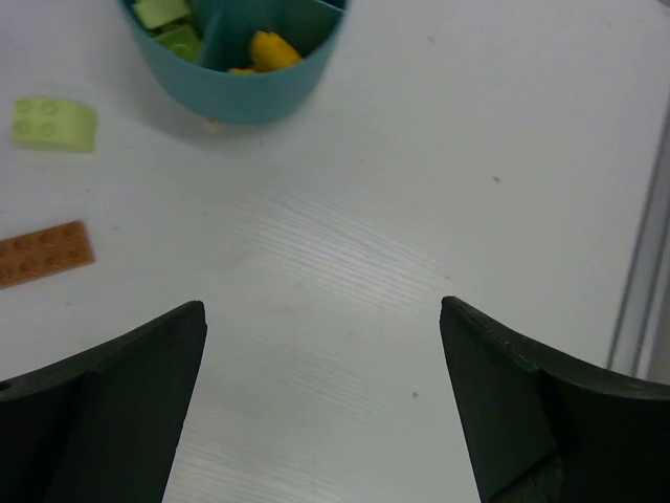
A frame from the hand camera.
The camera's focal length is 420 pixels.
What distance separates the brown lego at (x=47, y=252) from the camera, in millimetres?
290mm.

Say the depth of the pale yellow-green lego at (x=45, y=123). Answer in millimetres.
290mm.

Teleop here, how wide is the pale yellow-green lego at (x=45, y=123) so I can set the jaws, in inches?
1.4in.

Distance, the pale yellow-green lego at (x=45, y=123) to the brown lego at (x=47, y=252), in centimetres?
9.1cm.

